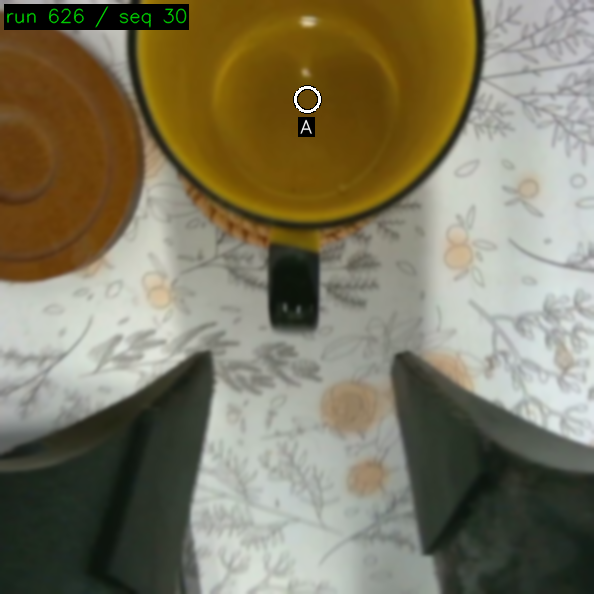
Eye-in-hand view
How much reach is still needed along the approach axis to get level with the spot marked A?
4.3 inches more.
